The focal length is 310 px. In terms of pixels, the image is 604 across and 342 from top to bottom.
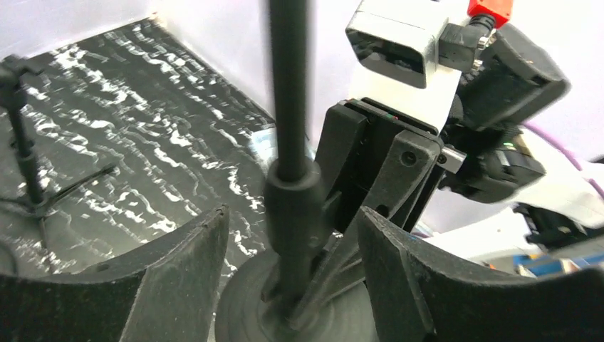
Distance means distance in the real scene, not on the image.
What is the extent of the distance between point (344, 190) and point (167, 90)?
0.600 metres

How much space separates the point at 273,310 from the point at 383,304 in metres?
0.111

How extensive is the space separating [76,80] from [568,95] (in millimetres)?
907

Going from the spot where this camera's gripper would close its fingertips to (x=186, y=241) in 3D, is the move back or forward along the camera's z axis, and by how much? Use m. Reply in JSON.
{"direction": "back", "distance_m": 0.053}

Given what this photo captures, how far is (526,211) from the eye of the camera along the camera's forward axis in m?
0.437

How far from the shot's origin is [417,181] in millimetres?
157

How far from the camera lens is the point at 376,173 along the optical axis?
0.186 metres

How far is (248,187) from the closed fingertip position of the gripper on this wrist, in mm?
505

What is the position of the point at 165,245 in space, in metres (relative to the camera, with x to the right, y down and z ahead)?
(-0.039, 0.021, 0.092)

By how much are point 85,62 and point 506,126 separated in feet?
2.352

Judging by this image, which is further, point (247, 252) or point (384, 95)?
point (247, 252)

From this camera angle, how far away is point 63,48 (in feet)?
1.966

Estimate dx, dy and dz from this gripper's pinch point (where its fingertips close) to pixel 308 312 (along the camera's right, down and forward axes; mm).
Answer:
(9, 61, 24)

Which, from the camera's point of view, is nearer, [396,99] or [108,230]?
[396,99]

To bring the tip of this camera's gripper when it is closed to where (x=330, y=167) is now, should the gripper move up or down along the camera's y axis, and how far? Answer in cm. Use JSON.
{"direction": "up", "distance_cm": 2.1}

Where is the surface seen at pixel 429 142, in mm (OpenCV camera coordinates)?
(68, -16, 157)

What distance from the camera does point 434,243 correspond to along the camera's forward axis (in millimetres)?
534

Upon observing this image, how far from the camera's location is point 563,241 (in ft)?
1.303

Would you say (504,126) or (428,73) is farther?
(504,126)

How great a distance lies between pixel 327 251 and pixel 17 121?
32.3 cm

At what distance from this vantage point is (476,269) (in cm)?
7.4

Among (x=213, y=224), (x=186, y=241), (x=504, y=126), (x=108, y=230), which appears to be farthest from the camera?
(x=108, y=230)

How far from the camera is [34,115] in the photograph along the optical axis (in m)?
0.508

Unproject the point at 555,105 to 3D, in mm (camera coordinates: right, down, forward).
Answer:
(482, -127, 565)

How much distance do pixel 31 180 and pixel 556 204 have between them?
1.945ft

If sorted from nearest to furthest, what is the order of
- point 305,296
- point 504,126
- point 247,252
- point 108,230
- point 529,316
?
point 529,316
point 305,296
point 504,126
point 108,230
point 247,252

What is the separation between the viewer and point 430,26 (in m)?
0.131
